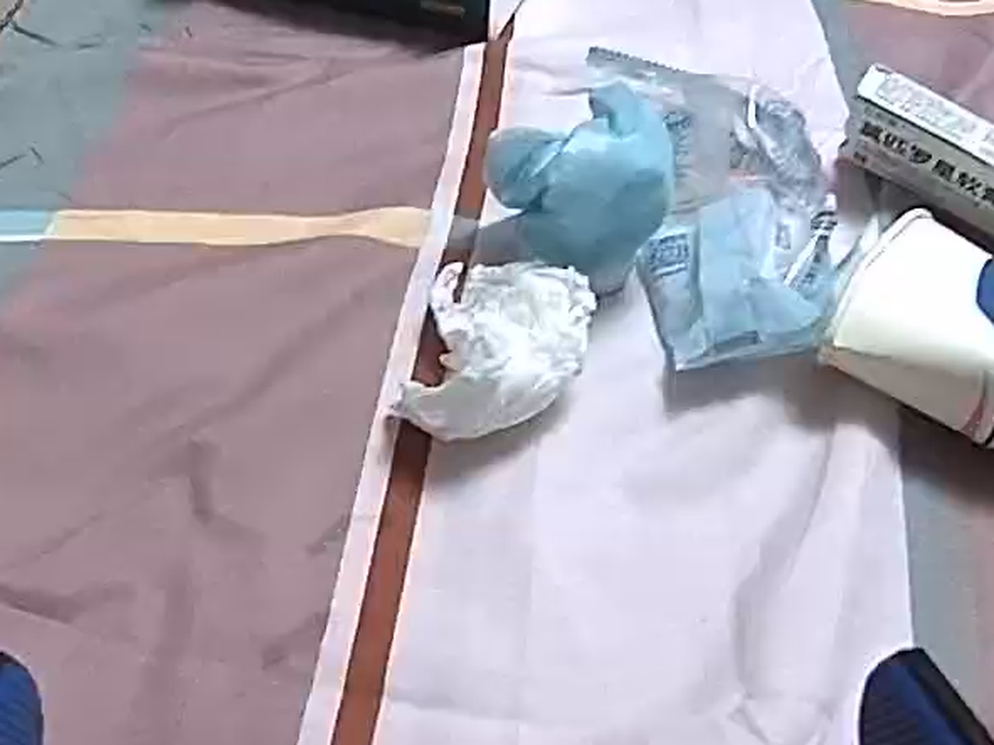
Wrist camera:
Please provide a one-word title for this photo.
Clutter
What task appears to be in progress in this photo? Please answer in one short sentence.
A gripper appears to be picking up or clearing discarded items from a patterned cloth.
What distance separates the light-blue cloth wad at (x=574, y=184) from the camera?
28.9 centimetres.
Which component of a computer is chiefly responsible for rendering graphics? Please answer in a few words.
The graphics processing unit (GPU)
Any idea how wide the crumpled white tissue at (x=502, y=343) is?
3.9 centimetres.
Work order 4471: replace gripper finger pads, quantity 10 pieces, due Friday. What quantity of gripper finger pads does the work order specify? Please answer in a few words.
10 pieces
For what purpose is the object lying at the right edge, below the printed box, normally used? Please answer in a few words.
Holding drinks
